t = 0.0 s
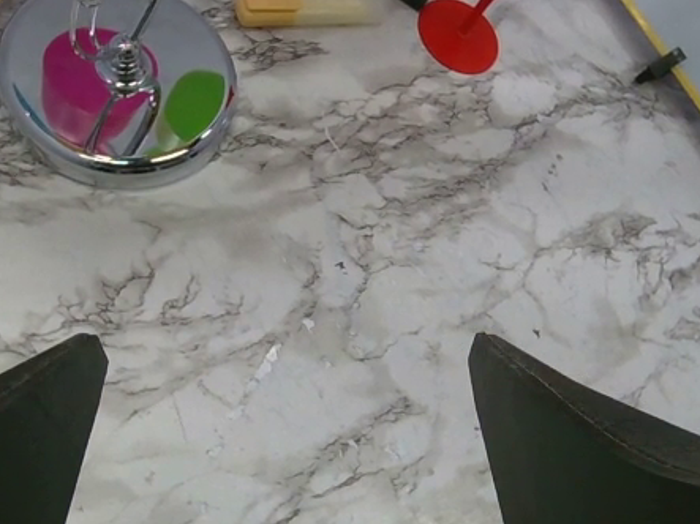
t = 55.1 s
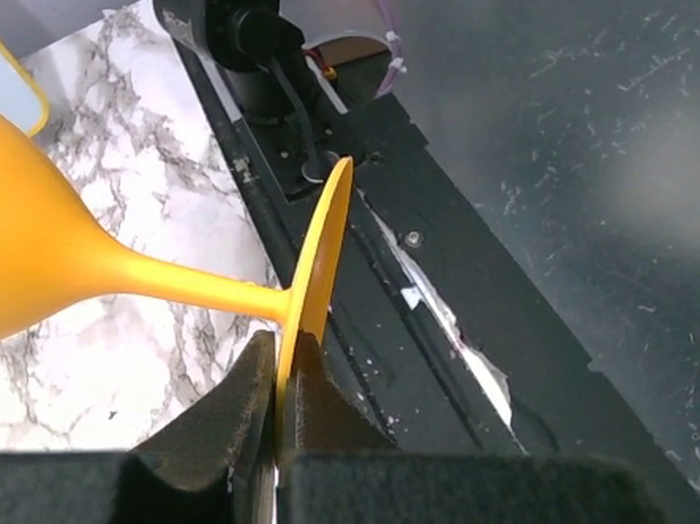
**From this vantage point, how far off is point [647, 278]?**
About 384 mm.

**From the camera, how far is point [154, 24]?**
About 634 mm.

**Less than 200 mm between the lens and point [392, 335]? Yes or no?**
No.

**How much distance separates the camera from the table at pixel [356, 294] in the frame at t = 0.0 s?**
About 407 mm.

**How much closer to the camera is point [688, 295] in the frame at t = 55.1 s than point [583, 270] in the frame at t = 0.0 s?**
113 mm.

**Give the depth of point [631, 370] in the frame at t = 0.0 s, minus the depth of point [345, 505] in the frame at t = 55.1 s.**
440 mm.

